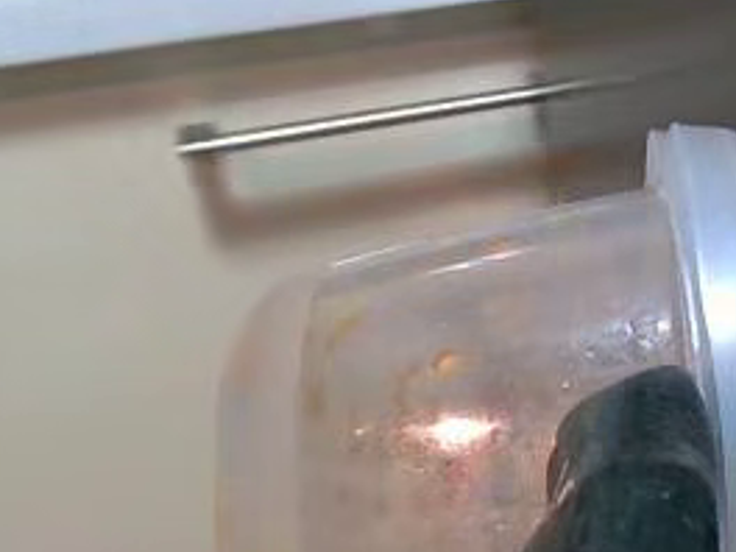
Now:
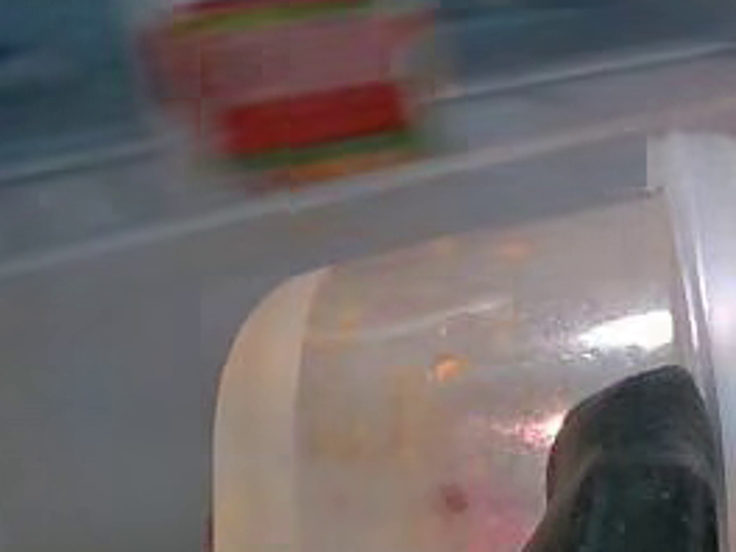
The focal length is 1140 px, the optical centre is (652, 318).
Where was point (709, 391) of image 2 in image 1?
moved
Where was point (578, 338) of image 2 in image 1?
moved
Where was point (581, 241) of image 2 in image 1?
moved
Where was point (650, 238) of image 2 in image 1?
moved
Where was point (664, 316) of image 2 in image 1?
moved
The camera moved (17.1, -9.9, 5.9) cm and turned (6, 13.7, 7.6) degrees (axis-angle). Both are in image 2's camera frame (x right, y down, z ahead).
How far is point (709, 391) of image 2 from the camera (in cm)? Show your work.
Match in image 1: it moved, so can't triangulate
Depth by eye ≈ 10.3 cm
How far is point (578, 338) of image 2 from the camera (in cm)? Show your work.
Match in image 1: it moved, so can't triangulate
Depth by eye ≈ 12.0 cm
